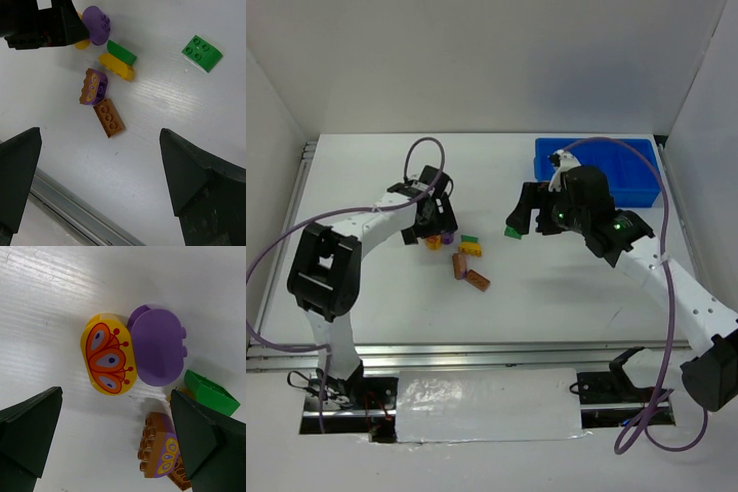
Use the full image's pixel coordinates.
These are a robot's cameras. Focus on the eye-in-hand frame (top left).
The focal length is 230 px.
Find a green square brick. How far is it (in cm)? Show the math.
Position in the image: (202, 53)
Edge pixels: (188, 43), (216, 64)
Size in the image = sqrt((216 - 188)^2 + (64 - 43)^2) = 35 px
True size ≈ 5.0 cm
Distance = focal length * true size / size in the image = 230 * 5.0 / 35 = 32.9 cm
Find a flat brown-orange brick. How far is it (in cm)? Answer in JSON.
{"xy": [108, 117], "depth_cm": 39.7}
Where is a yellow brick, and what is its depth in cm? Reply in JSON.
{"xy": [117, 66], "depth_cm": 37.1}
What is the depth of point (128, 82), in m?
0.394
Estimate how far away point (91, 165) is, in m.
0.415
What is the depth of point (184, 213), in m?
0.102
